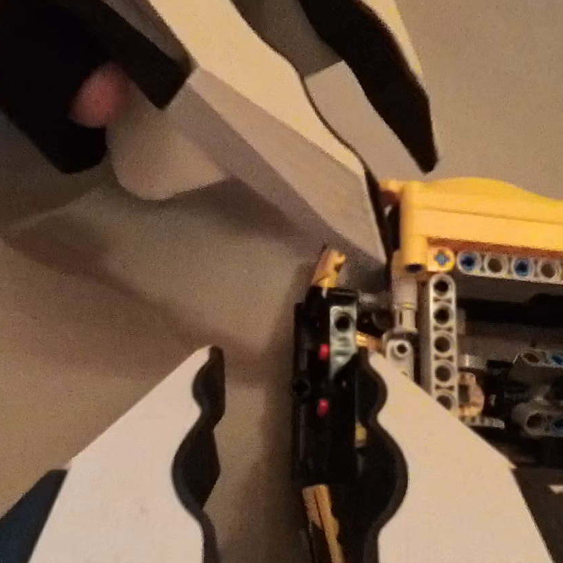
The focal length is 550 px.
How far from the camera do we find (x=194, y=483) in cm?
9.5

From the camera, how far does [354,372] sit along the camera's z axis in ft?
0.479

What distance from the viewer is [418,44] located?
0.817ft

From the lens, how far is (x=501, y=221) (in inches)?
6.25

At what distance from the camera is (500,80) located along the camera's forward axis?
0.809ft

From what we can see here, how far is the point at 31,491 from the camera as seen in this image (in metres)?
0.084

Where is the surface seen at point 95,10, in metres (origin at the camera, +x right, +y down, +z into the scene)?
(-0.033, -0.045, 0.114)

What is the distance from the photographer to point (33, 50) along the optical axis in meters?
0.135

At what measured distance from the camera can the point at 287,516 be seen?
0.168 m

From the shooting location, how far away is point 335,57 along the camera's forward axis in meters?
0.174

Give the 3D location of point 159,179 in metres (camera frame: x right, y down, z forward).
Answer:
(-0.032, -0.024, 0.159)
